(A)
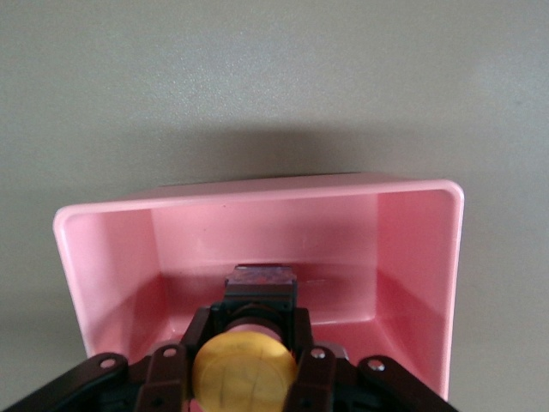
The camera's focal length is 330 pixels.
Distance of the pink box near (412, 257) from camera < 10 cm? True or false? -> False.
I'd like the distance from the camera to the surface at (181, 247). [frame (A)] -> It's 19.4 cm away.
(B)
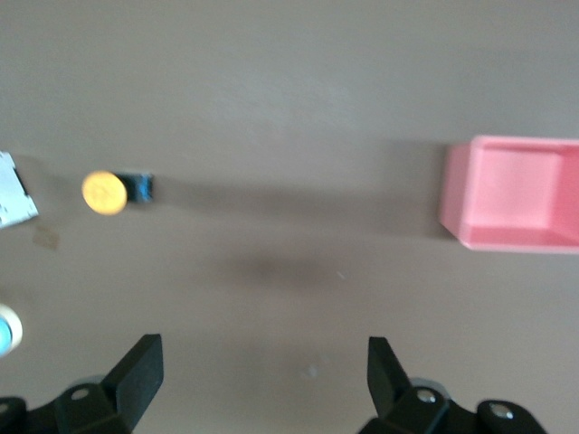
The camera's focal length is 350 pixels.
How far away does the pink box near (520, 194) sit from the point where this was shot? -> The camera is 40.9 cm from the pink box near (520, 194).
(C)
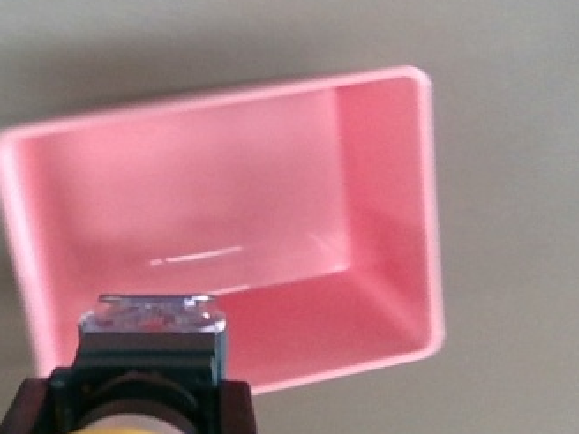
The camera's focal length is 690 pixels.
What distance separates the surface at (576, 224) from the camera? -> That's 36.1 cm.
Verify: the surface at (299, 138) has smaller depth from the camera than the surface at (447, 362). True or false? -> True.
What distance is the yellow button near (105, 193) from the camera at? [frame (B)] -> Its depth is about 32.3 cm.
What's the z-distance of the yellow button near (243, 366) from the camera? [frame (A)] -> About 11.4 cm.
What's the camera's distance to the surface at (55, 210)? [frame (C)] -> Approximately 28.1 cm.
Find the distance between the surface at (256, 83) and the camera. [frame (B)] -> I'd estimate 37.9 cm.
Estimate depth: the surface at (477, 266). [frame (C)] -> Roughly 35.2 cm from the viewpoint.
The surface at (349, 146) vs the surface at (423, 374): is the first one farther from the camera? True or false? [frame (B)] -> False.
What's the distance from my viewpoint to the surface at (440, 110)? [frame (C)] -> 32.2 cm, roughly.
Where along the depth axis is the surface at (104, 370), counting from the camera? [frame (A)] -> Depth: 10.3 cm.
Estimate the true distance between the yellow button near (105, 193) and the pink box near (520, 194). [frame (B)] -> About 45.1 cm apart.
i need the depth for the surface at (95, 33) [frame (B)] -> 36.6 cm from the camera.
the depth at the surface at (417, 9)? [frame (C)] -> It's roughly 30.5 cm from the lens.
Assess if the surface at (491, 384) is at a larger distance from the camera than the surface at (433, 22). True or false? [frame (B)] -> True.
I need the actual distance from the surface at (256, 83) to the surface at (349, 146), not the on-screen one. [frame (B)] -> roughly 12.3 cm
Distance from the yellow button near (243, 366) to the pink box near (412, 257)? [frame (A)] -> Roughly 9.2 cm.
